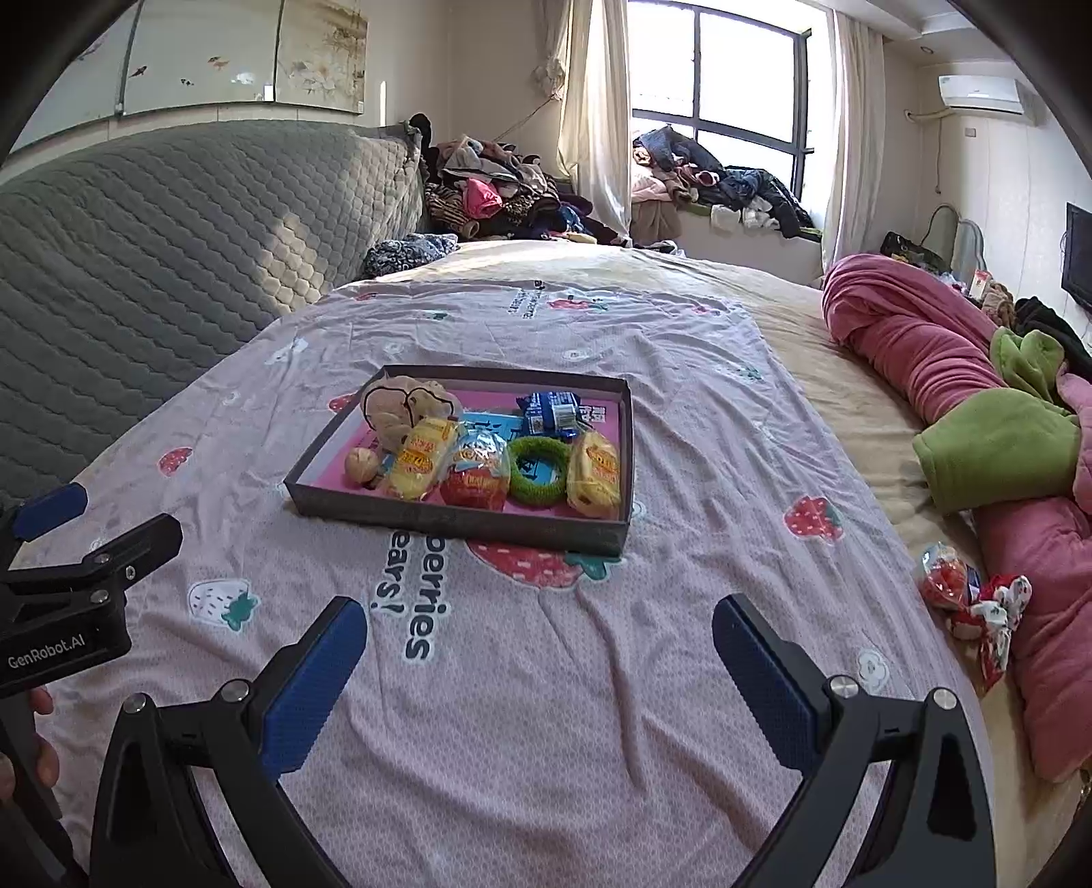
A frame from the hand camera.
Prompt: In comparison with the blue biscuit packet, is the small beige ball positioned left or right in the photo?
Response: left

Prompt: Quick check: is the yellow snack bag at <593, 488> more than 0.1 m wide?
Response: no

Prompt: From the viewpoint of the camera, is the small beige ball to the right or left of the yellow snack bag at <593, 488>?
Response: left

